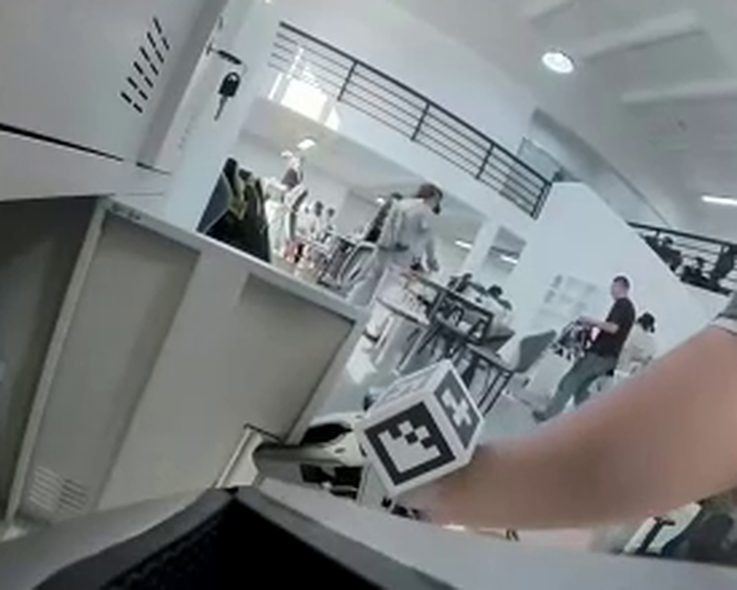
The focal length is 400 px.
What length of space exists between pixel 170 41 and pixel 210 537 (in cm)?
34.0

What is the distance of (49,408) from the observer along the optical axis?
12.39 inches

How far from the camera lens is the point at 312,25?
488.6cm

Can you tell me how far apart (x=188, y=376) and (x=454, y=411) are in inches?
9.38

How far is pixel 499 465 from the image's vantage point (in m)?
0.321

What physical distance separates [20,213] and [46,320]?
0.355 feet

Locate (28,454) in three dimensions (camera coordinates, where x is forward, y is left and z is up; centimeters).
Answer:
(31.3, 35.1, -18.1)

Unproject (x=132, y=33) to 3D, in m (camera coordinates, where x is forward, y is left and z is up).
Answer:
(0.187, 0.127, 0.160)

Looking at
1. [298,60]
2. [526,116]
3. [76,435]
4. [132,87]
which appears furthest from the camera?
[526,116]

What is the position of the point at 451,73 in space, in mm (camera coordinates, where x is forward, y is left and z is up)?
(5644, -1320, 3086)

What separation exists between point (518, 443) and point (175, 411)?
0.310 meters

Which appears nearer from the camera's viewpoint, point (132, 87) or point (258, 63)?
point (132, 87)

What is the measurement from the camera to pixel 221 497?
92mm

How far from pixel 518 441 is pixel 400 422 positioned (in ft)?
0.329

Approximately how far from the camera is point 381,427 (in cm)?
31.3

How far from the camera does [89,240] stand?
28.7cm

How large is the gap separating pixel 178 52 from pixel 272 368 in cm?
30.9

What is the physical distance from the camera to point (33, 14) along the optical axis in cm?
9.1

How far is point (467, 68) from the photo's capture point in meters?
5.689

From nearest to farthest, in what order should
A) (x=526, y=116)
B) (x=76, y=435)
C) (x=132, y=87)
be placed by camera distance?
(x=132, y=87), (x=76, y=435), (x=526, y=116)

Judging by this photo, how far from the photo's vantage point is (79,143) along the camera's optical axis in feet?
0.586

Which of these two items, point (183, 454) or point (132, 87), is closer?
point (132, 87)
